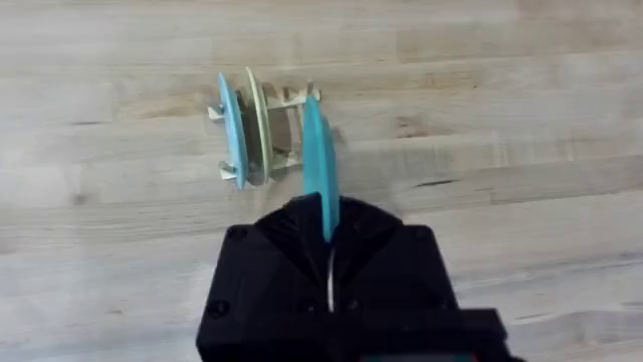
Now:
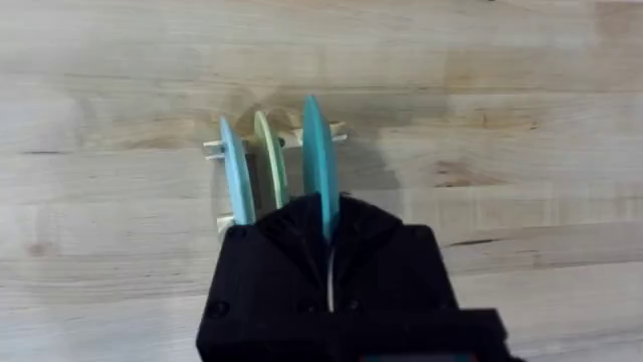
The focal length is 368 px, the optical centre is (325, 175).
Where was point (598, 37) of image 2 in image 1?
[519, 13]
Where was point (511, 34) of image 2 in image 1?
[447, 15]
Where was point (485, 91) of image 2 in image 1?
[431, 59]
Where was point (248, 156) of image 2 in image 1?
[243, 118]
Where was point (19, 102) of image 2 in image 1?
[70, 86]
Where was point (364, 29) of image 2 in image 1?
[329, 18]
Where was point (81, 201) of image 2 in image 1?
[115, 160]
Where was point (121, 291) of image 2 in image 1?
[145, 231]
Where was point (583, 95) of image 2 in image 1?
[514, 58]
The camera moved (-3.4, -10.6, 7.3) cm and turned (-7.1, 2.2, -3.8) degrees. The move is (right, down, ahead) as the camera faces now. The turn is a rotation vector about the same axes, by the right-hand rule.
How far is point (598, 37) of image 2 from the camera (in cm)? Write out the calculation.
In image 1: (519, 13)
Lens distortion: small
Corrected for the turn = (519, 13) rotated by (7.1, -2.2, 3.8) degrees = (525, -27)
Disparity in x = 525 − 598 = -73 px
Pixels from centre = 525 − 325 = 200 px
Depth = (focal length × move right − pixels from centre × move ahead) / disparity = (368 × (-3.4) − 200 × 7.3) / (-73) = (-1251.2 − 1460) / (-73) = -2711.2 / (-73) = 37.1 cm
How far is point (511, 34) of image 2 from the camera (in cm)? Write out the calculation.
In image 1: (447, 15)
Lens distortion: small
Corrected for the turn = (447, 15) rotated by (7.1, -2.2, 3.8) degrees = (451, -31)
Disparity in y = -31 − 34 = -65 px
Pixels from centre = -31 − 175 = -206 px
Depth = (focal length × move down − pixels from centre × move ahead) / disparity = (368 × (-10.6) − (-206) × 7.3) / (-65) = (-3900.8 − (-1503.8)) / (-65) = -2397 / (-65) = 36.9 cm
